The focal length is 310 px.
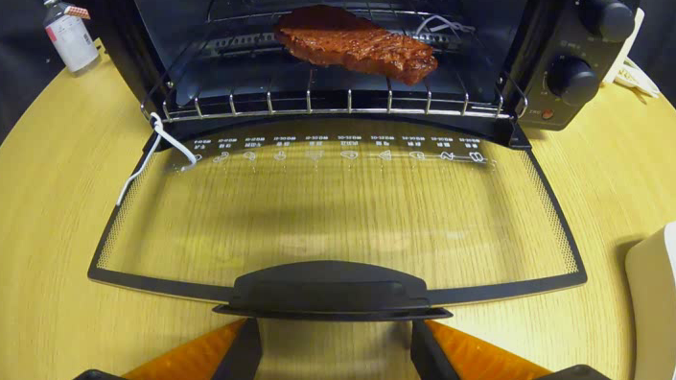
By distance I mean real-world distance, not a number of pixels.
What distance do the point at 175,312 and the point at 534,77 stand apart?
0.274m

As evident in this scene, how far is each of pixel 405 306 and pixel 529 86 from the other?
0.548ft

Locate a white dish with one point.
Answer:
[664,302]

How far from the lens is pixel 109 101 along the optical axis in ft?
0.934

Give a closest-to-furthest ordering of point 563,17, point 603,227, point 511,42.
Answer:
point 563,17 < point 511,42 < point 603,227

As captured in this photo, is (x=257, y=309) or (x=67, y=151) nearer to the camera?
(x=257, y=309)

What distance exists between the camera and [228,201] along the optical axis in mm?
200

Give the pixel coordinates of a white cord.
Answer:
(175,143)

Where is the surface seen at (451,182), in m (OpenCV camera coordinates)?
(0.077, -0.006, 0.205)

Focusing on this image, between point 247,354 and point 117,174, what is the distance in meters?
0.207

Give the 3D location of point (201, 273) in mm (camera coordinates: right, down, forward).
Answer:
(-82, 57, 170)

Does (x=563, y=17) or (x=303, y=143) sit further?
(x=303, y=143)

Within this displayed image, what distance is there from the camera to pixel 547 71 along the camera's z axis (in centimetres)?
14.9

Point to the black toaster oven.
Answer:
[580,46]

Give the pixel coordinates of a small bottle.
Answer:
(69,34)

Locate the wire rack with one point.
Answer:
(325, 97)

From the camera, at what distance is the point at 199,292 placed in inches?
6.37

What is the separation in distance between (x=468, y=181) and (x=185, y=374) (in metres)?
0.207

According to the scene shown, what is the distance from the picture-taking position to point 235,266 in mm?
173

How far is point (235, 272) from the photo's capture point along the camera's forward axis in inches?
6.72

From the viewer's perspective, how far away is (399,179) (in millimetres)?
207

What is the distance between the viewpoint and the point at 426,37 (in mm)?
213
